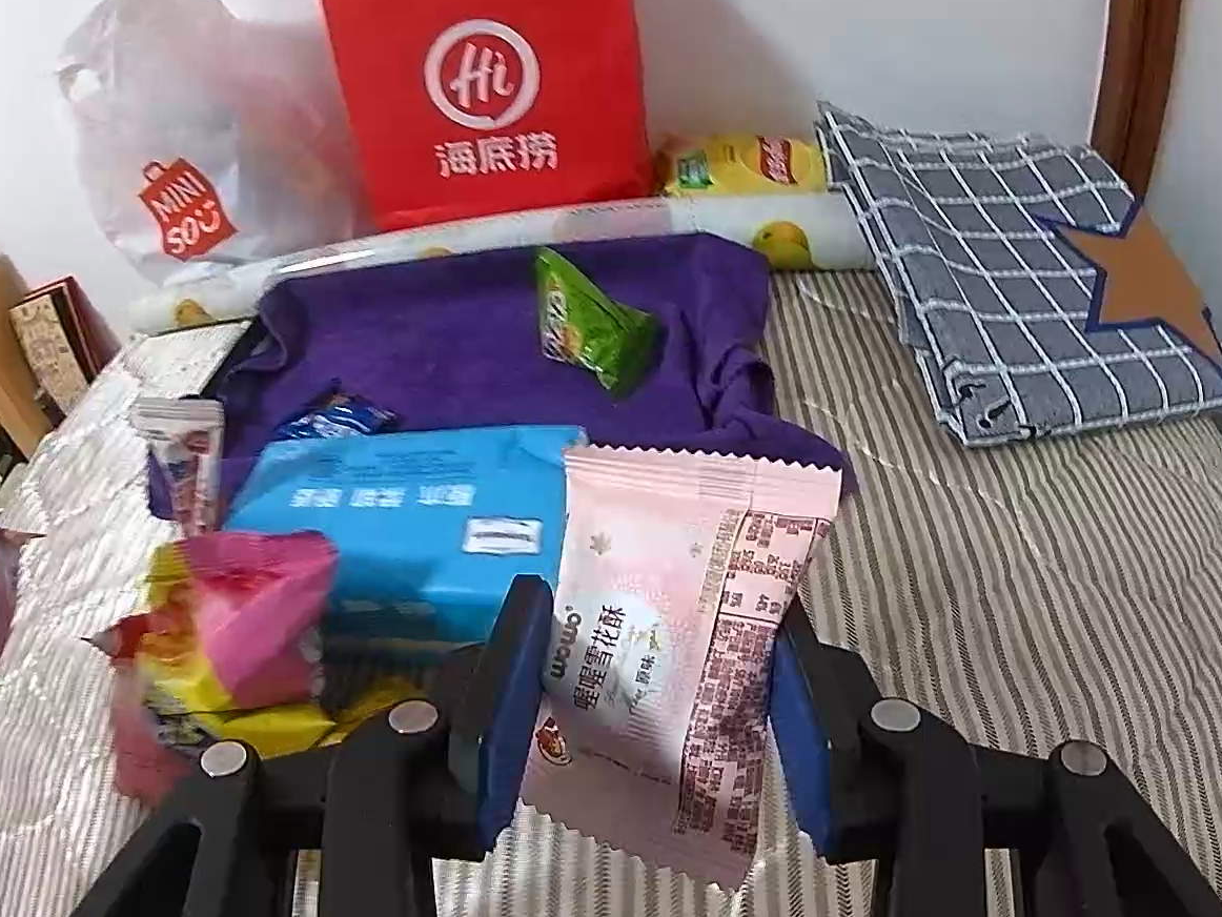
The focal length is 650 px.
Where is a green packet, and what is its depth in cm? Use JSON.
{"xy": [594, 326], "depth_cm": 35.1}
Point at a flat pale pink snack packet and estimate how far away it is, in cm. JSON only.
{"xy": [673, 647], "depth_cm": 10.5}
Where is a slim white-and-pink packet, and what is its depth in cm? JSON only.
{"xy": [184, 457], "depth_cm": 21.0}
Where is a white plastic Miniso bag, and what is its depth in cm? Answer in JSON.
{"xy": [179, 153], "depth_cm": 38.3}
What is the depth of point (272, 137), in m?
0.421
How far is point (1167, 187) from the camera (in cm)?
44.4
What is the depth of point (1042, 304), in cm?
35.6
